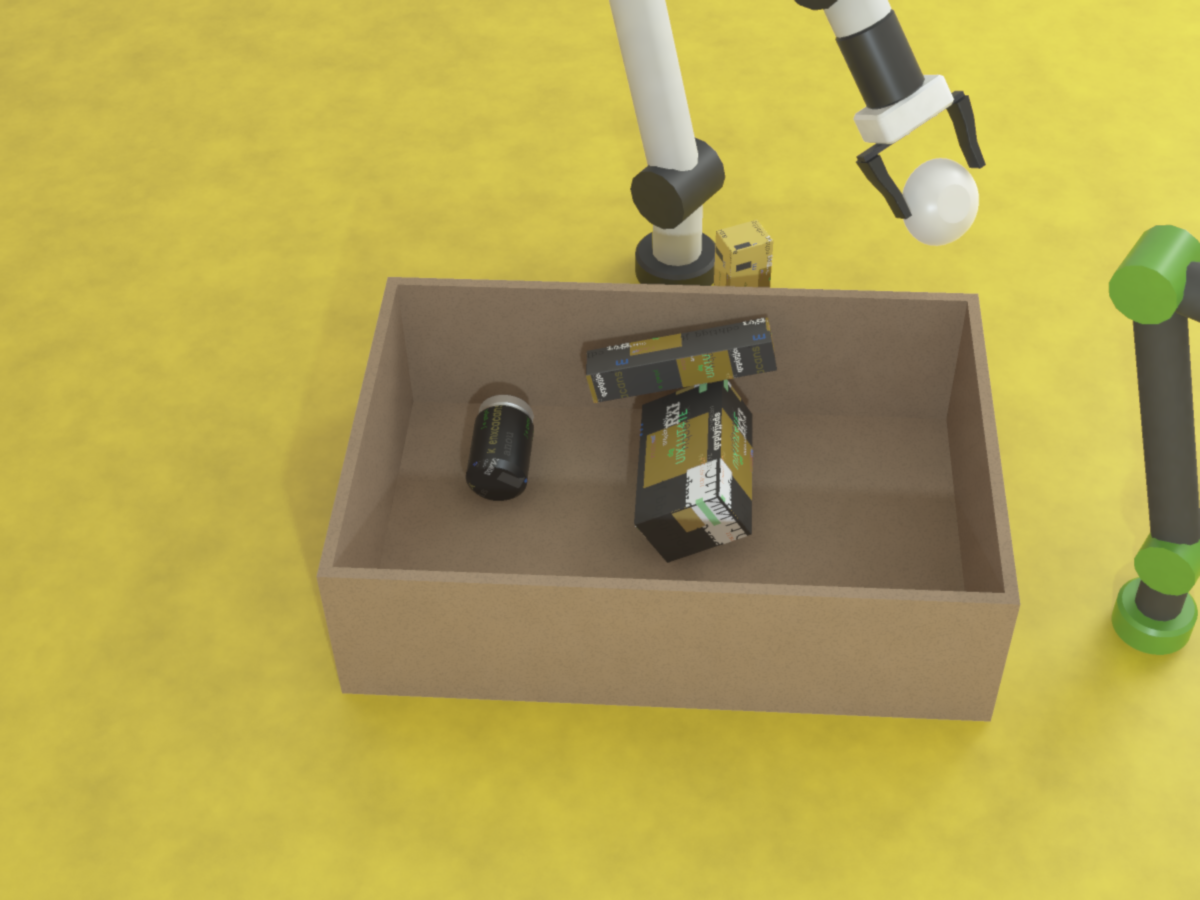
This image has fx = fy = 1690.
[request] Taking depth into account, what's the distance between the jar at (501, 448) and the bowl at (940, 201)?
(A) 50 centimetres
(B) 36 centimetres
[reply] (A) 50 centimetres
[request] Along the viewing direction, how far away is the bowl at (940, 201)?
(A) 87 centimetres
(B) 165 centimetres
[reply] (B) 165 centimetres
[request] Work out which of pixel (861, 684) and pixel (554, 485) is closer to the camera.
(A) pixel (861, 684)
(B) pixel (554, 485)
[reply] (A) pixel (861, 684)
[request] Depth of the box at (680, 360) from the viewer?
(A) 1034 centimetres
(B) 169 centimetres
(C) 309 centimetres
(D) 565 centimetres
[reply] (B) 169 centimetres
